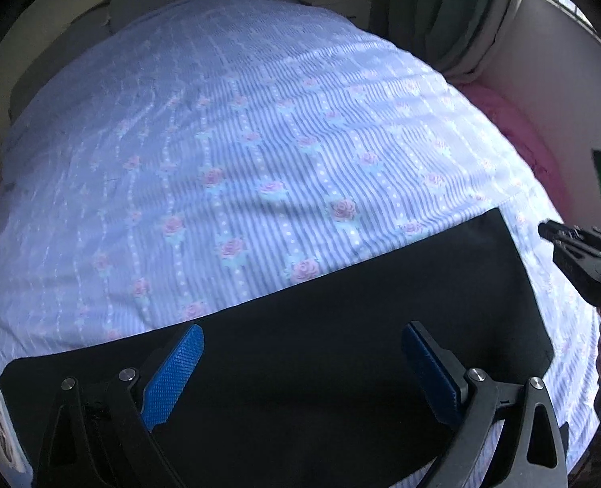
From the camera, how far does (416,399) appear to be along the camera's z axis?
14.9cm

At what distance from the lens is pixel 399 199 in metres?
0.223

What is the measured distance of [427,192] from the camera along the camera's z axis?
22.6 cm

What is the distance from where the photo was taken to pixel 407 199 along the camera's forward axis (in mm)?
223

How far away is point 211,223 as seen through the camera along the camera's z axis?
220 mm

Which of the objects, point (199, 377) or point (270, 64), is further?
point (270, 64)

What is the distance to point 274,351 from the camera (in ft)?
0.565

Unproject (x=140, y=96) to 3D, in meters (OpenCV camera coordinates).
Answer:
(-0.312, -0.292, 0.341)

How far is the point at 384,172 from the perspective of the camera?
9.29 inches

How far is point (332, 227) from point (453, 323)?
13.6 cm

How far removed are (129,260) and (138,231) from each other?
0.033 meters

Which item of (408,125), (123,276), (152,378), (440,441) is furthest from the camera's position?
(408,125)

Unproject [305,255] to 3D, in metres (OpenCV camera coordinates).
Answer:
(0.004, 0.009, 0.205)

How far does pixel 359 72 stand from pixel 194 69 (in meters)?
0.310

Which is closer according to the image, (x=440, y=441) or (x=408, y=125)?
(x=440, y=441)

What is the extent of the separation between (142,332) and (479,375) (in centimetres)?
24.5

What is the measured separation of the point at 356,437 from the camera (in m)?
0.142

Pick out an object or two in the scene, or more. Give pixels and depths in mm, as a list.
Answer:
- black pants [325, 363]: 166 mm
